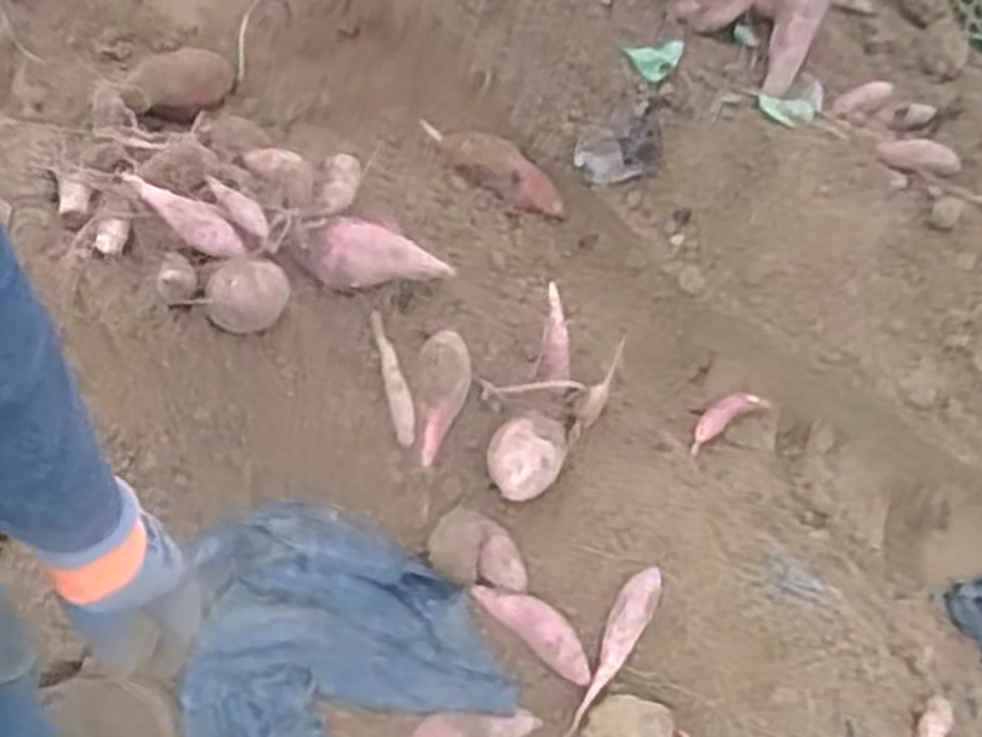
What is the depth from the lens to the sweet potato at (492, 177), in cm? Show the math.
Opposite edges: (420, 123), (565, 214)
Actual span across the view ≈ 24.9 cm
Span in pixels = sqrt((565 - 420)^2 + (214 - 123)^2) = 171 px
Focal length ≈ 1060 px
Depth = focal length * actual span / span in pixels = 1060 * 24.9 / 171 = 154.4 cm
